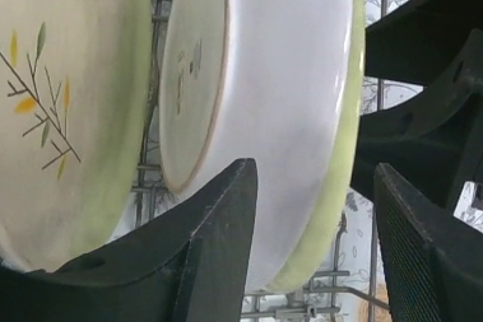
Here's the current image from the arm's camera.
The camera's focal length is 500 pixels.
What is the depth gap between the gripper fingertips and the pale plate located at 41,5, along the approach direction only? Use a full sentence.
For the fingertips to be even with the pale plate located at 41,5, the arm must advance 6.8cm.
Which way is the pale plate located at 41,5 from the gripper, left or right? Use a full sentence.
To reach the pale plate located at 41,5, the hand has to go left.
